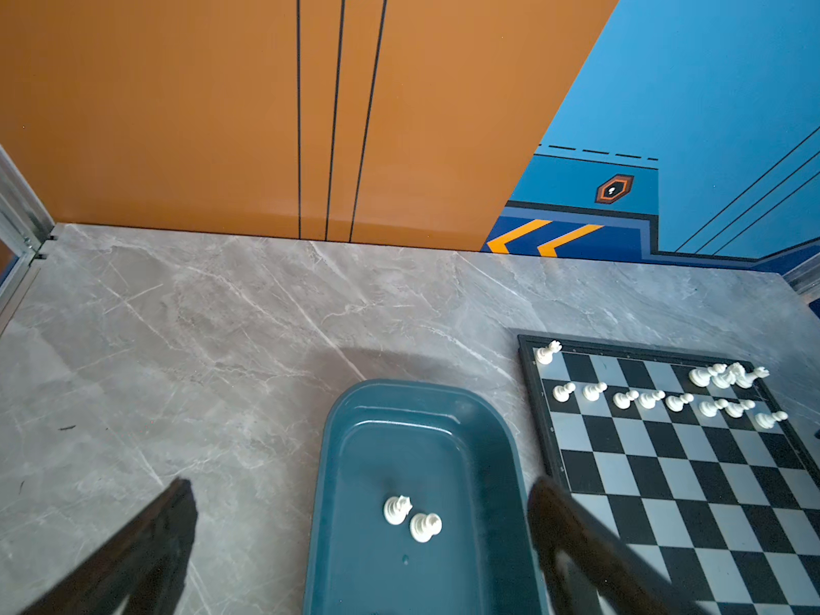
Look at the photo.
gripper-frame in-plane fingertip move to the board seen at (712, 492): right: 351 mm and down: 225 mm
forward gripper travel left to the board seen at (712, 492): 162 mm
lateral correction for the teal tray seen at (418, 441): right
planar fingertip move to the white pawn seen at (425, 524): right: 52 mm and down: 187 mm
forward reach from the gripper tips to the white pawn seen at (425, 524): 111 mm
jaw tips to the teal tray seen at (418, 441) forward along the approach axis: 189 mm
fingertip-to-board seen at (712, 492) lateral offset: right: 351 mm
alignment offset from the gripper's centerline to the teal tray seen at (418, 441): right: 59 mm and down: 184 mm
